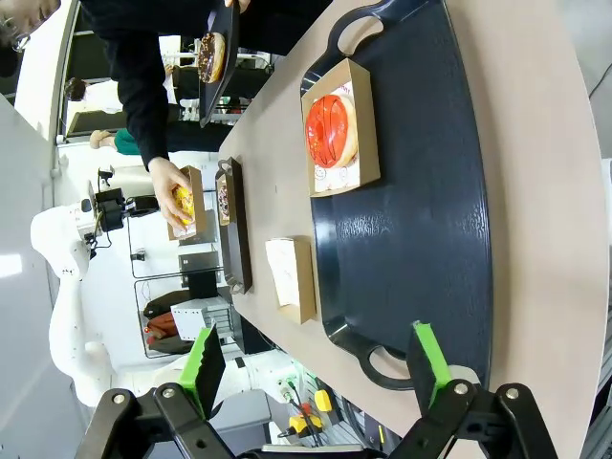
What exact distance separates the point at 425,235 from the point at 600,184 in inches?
6.88

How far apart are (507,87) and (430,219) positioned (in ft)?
0.458

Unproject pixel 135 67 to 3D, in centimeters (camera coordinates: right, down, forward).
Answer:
(-37.2, -37.0, 62.5)

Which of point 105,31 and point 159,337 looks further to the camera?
point 159,337

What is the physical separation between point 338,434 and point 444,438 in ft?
3.041

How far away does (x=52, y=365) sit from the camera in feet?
9.592

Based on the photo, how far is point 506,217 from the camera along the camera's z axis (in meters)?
0.237

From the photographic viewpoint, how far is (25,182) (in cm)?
277.2

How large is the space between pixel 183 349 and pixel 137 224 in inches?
66.25

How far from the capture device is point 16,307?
2.361m

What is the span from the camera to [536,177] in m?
0.209

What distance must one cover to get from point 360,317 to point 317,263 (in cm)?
9.7

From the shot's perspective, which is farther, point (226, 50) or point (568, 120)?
point (226, 50)

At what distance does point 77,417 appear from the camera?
3.245m

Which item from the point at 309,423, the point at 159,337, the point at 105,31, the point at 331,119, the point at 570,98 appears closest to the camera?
the point at 570,98

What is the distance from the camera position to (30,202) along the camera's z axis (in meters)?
2.902

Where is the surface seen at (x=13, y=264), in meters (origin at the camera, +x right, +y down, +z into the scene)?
(-2.765, 0.249, 2.426)

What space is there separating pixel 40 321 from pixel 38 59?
316.3 cm

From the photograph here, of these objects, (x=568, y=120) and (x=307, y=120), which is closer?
(x=568, y=120)

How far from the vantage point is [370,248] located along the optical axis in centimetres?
40.3

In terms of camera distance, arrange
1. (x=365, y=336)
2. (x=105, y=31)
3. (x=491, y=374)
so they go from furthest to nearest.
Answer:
(x=105, y=31), (x=365, y=336), (x=491, y=374)

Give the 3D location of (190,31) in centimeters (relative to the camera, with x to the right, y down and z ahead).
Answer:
(-25.3, -45.0, 63.2)

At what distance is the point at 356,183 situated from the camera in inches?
15.75
